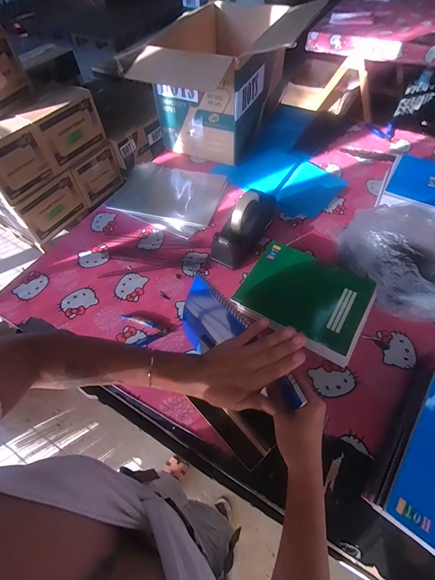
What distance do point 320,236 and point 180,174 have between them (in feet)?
1.640

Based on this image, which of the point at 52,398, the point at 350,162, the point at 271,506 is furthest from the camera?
the point at 52,398

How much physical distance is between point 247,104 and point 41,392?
148.9 centimetres

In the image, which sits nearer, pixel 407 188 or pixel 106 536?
pixel 106 536

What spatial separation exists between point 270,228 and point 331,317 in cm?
33.4

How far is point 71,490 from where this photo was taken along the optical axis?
0.236m

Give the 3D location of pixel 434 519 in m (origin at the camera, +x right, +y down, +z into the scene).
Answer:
(0.296, 0.315, 0.405)

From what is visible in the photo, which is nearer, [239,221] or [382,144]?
[239,221]

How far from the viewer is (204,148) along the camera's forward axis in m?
0.991

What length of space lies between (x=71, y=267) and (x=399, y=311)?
2.562 ft

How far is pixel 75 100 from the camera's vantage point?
173.7 cm

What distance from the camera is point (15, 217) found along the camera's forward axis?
1753mm

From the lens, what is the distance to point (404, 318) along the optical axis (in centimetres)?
63.3

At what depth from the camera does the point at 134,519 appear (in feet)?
0.848

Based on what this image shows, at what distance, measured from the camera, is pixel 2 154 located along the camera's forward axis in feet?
4.906

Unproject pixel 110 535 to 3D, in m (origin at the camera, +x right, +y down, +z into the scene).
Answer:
(-0.089, 0.203, 0.244)

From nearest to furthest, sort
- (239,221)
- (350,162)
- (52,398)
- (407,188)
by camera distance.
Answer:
(239,221)
(407,188)
(350,162)
(52,398)

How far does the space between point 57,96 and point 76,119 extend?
14.6cm

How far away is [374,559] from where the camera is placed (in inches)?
16.94

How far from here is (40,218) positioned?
183.2cm

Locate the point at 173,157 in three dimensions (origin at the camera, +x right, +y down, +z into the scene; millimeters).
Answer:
(-154, -461, 1031)

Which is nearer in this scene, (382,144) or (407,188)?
(407,188)

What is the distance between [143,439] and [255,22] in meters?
1.744
